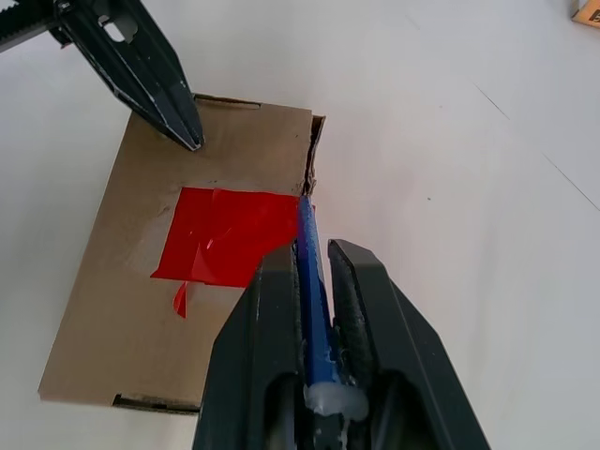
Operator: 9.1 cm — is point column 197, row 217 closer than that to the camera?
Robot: No
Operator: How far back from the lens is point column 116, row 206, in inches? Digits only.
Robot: 6
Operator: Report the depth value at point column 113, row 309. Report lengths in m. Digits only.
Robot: 0.15
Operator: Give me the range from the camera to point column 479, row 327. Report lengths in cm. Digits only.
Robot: 22
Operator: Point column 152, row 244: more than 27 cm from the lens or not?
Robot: No
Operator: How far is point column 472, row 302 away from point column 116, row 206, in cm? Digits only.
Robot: 20
